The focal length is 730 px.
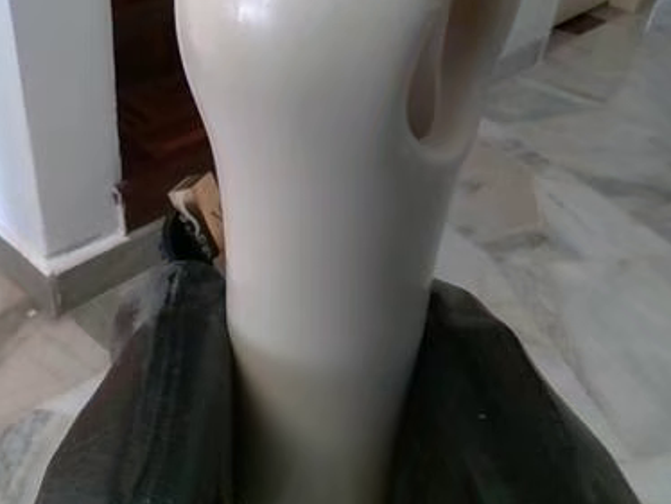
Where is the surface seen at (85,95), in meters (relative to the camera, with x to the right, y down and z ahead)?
(-0.343, -0.216, 0.977)

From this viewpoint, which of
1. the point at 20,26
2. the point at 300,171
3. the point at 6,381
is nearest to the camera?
the point at 300,171

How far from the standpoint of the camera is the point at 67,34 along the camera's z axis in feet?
2.980

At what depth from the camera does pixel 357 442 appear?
0.075m

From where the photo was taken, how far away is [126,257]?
1185mm

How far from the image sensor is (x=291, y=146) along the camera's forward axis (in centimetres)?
6.0

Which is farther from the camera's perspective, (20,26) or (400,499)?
(20,26)

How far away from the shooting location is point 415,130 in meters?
0.063

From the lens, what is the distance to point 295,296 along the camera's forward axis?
0.067m

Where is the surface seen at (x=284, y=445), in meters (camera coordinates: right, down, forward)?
(-0.005, 0.020, 0.075)

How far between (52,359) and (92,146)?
324 millimetres

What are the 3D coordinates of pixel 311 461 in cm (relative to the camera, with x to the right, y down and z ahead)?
(-0.3, 2.2, 7.6)

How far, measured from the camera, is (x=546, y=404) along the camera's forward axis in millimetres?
70

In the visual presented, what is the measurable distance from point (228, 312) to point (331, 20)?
31mm

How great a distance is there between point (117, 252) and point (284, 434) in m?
1.145

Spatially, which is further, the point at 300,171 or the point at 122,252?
the point at 122,252

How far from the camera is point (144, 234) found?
1.195 meters

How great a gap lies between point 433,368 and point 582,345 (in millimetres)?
1223

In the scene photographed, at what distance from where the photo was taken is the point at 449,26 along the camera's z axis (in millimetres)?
62

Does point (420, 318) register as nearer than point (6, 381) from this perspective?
Yes

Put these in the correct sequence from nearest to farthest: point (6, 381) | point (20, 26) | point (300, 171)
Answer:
point (300, 171), point (20, 26), point (6, 381)

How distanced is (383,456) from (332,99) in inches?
1.58

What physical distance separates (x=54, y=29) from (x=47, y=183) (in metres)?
0.220
